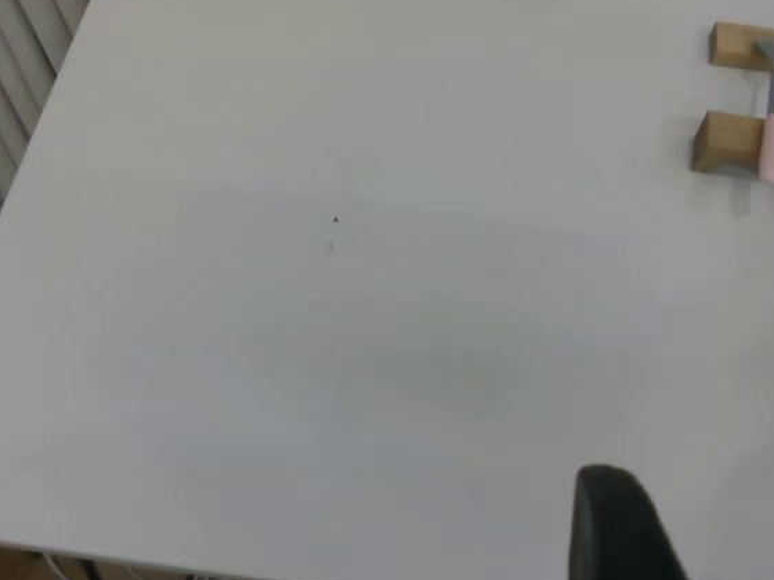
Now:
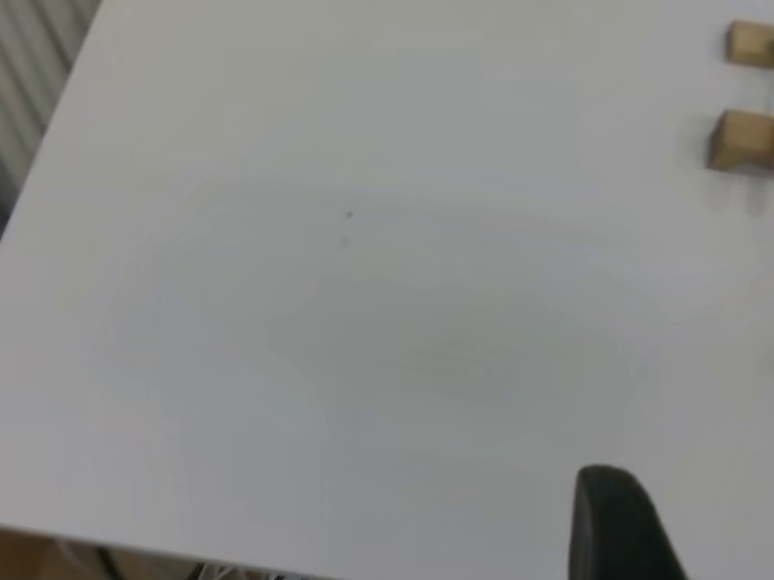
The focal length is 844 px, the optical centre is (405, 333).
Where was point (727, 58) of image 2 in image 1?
[710, 60]
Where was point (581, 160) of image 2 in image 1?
[566, 163]
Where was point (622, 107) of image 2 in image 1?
[607, 110]
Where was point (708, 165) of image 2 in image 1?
[691, 167]
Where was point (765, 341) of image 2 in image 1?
[752, 341]
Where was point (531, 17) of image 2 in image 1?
[515, 22]
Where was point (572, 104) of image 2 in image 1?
[557, 108]
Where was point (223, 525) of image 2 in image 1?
[210, 532]
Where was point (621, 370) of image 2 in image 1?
[609, 371]
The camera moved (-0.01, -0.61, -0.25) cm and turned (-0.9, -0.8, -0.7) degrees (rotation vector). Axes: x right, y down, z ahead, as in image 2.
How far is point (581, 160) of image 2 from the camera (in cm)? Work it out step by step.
In image 1: (566, 163)
Lens distortion: small
Without the rotation = (566, 163) rotated by (0.9, 0.8, 0.7) degrees = (581, 151)
Shift in y = 151 - 160 = -9 px, too small to triangulate
Depth ≈ 57.3 cm
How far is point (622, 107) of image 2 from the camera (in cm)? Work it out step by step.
In image 1: (607, 110)
Lens distortion: small
Without the rotation = (607, 110) rotated by (0.9, 0.8, 0.7) degrees = (623, 98)
Shift in y = 98 - 107 = -9 px, too small to triangulate
Depth ≈ 59.2 cm
